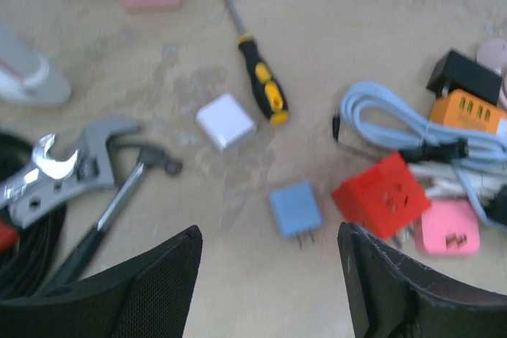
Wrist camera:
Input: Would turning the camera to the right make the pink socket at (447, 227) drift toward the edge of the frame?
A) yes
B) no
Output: B
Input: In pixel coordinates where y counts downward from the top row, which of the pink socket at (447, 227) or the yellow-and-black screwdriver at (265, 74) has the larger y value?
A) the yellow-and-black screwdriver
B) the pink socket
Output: B
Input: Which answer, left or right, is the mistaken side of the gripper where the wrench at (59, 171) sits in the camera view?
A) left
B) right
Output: B
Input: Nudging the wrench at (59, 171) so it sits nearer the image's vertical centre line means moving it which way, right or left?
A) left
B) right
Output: B
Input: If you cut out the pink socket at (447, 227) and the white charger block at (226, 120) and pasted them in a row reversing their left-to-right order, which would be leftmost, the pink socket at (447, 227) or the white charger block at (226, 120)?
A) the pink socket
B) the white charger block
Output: A
